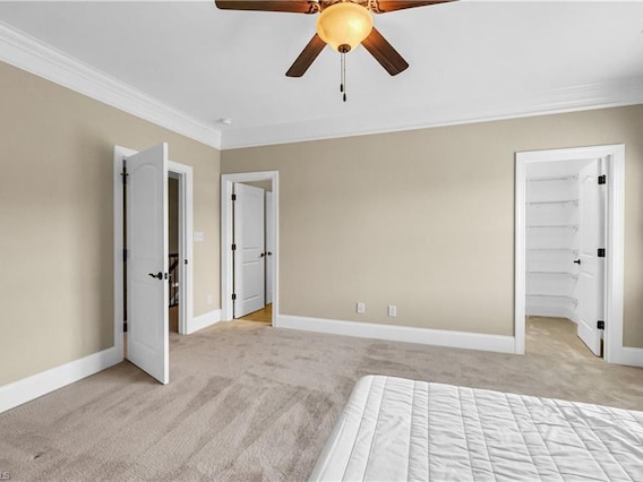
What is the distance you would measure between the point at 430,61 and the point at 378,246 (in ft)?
6.49

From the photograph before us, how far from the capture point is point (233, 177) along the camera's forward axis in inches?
180

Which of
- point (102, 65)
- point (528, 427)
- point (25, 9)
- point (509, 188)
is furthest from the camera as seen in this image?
point (509, 188)

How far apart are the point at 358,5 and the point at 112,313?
3.24 m

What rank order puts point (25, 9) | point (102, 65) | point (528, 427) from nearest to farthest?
point (528, 427)
point (25, 9)
point (102, 65)

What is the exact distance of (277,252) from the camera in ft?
14.1

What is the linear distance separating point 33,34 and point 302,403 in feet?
11.0

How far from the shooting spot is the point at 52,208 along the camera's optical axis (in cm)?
260

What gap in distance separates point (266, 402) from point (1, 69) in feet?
10.0

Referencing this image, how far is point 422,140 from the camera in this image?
368 cm

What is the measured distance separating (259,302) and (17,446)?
11.7 feet

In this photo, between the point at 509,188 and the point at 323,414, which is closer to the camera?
the point at 323,414

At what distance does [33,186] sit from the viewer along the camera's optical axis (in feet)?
8.10

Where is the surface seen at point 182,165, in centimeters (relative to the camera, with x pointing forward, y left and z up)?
(396, 170, 93)

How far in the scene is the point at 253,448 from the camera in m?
1.87

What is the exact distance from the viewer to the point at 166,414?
2.21 metres

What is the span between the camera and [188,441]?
1.93 metres

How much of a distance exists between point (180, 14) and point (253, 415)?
8.98ft

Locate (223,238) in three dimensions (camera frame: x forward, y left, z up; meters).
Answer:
(4.59, 1.40, 0.04)

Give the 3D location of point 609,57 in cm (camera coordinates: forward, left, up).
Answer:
(261, -236, 150)

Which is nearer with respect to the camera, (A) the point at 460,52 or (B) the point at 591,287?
(A) the point at 460,52

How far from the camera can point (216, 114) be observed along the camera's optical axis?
12.7 ft
